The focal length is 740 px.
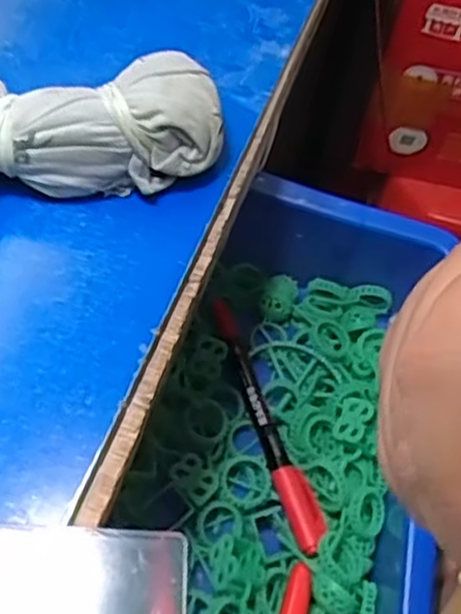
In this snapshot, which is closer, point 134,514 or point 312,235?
point 134,514

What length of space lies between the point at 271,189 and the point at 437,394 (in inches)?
10.53

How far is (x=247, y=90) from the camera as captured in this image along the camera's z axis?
0.327 meters

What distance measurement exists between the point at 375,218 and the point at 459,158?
30.8 centimetres

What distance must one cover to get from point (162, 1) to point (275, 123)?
3.25 inches

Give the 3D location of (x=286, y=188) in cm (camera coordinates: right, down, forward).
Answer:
(2.8, -6.1, 38.2)

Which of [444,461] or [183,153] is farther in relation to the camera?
[183,153]

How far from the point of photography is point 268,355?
1.357 feet

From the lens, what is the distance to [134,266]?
0.273 metres

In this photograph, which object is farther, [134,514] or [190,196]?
[134,514]

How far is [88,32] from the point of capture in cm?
33.9

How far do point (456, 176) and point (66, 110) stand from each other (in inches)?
19.36

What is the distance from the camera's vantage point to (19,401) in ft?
0.793

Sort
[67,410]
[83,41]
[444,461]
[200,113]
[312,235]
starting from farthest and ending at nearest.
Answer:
1. [312,235]
2. [83,41]
3. [200,113]
4. [67,410]
5. [444,461]

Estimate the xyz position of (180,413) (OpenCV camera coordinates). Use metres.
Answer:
(-0.026, 0.053, 0.379)

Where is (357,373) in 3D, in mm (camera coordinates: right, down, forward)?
(67, 35, 409)

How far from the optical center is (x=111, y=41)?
0.337m

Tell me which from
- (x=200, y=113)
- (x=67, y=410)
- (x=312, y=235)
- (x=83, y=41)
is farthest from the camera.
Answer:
(x=312, y=235)

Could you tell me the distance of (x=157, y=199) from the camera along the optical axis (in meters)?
0.289

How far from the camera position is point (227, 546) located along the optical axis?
34.9 cm

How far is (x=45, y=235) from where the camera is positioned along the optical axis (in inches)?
10.91

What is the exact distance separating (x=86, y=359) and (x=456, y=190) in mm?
516

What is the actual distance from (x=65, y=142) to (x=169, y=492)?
0.181m
